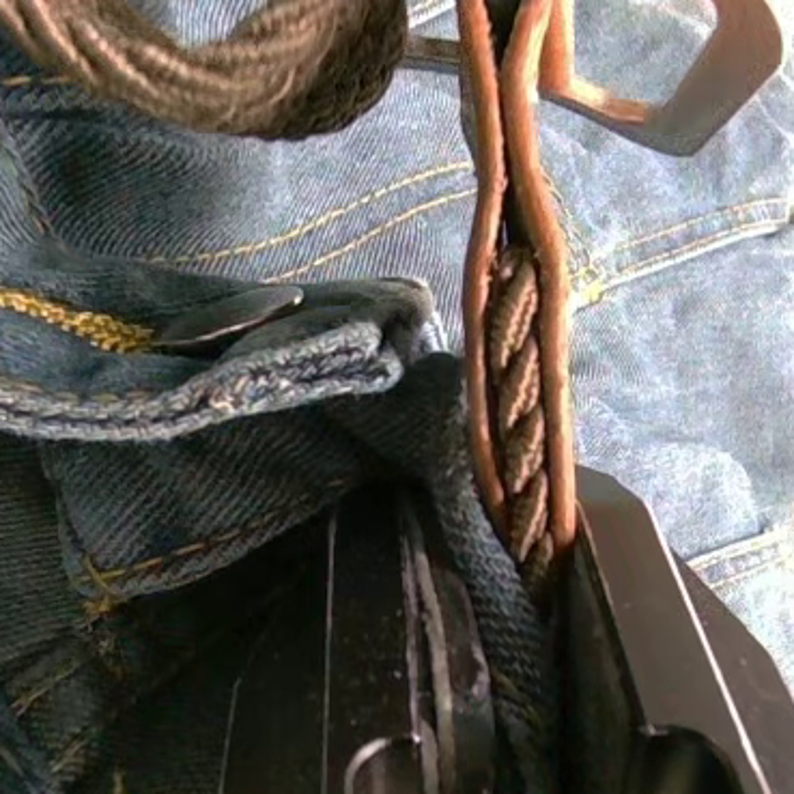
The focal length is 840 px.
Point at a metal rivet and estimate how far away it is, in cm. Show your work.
Position in the image: (199, 334)
Endpoints: (154, 347), (301, 298)
Size in pixels = √((301 - 154)² + (347 - 298)²) = 155 px
True size ≈ 1.5 cm
Depth = focal length × true size / size in pixels = 840 × 1.5 / 155 = 8.1 cm
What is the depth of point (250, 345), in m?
0.071
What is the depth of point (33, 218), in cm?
9.5
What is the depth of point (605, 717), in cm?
6.2
